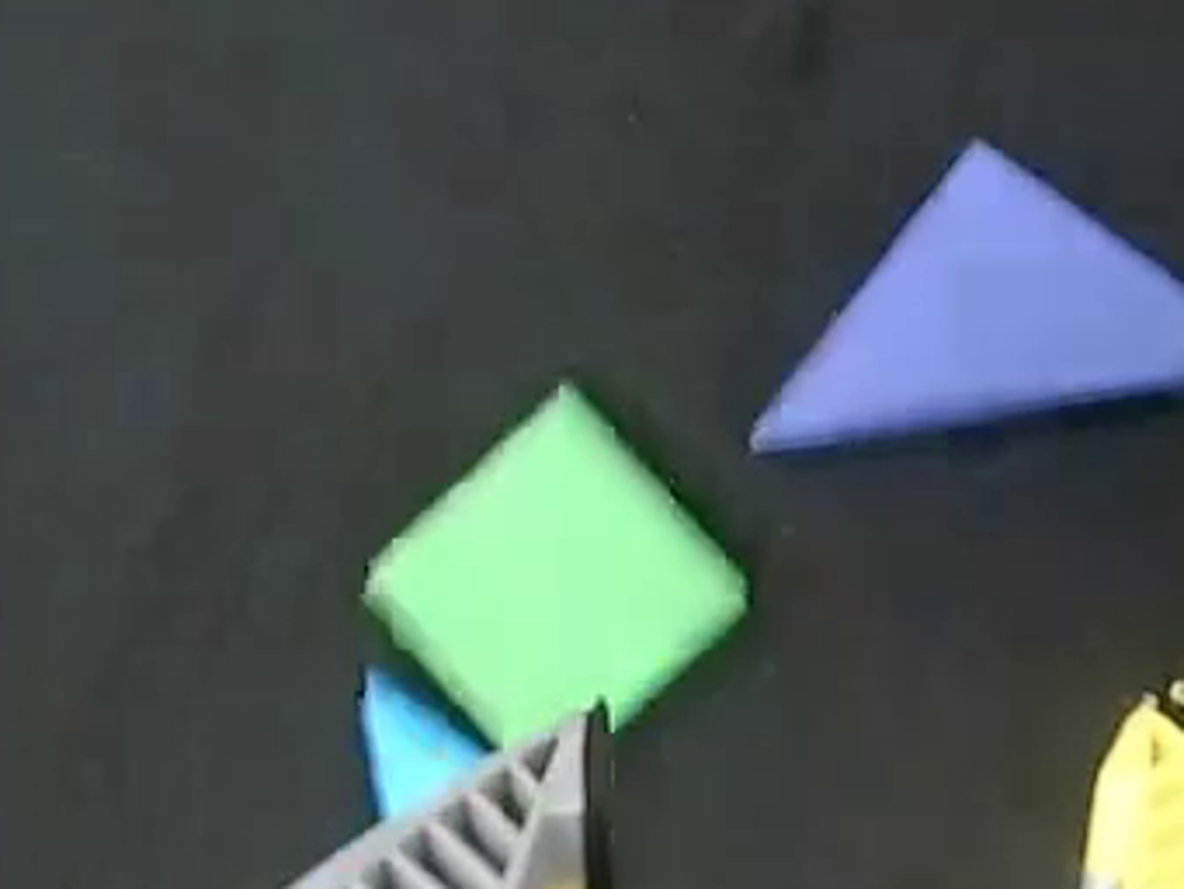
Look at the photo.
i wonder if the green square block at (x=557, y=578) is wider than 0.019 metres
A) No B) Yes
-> B
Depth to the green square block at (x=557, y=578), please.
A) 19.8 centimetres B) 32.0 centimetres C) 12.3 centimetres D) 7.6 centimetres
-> A
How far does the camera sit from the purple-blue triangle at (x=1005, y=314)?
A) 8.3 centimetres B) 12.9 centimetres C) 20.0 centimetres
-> C
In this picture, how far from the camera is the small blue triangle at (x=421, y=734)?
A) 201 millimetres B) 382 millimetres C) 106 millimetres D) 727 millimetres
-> A
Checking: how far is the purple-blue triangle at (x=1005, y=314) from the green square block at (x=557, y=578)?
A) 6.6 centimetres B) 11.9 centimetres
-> A
